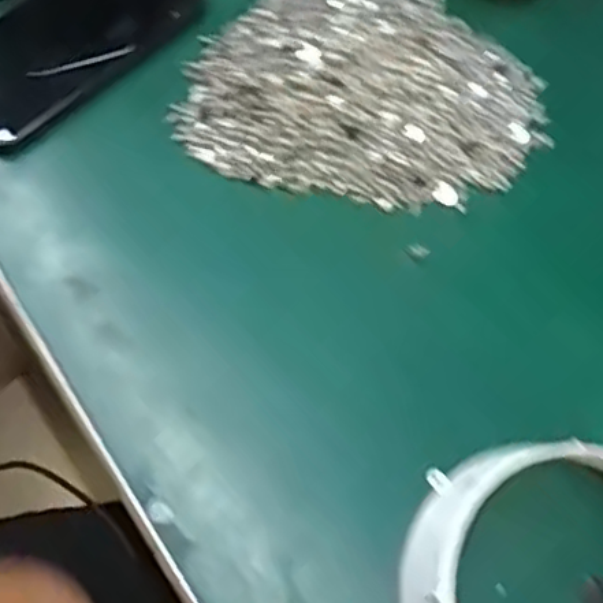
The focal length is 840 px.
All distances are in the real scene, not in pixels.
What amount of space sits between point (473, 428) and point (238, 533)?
0.113 m

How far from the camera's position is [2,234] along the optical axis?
1.346ft

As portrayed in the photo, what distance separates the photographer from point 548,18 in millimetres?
480

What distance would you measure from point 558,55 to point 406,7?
8.9 cm

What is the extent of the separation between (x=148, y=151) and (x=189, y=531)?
0.609 feet

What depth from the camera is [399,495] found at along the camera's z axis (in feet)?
1.260

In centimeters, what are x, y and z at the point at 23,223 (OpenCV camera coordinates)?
(-14.1, -3.9, 41.3)

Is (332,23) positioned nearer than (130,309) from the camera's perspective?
No

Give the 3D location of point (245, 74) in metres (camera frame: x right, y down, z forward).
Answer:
(-0.030, -0.121, 0.435)

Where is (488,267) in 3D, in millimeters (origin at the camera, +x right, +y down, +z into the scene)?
(90, -18, 424)

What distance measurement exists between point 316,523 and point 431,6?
285mm

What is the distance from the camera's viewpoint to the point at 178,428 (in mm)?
384

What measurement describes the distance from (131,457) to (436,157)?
0.209 metres

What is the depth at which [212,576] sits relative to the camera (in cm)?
37.0

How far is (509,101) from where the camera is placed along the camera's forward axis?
1.480 ft

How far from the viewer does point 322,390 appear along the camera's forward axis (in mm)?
393

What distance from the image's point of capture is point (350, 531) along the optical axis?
0.379m

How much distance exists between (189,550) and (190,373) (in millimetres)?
74

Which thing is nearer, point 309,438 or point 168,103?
point 309,438

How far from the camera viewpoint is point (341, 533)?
1.242 ft

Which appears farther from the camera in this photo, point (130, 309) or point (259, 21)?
point (259, 21)
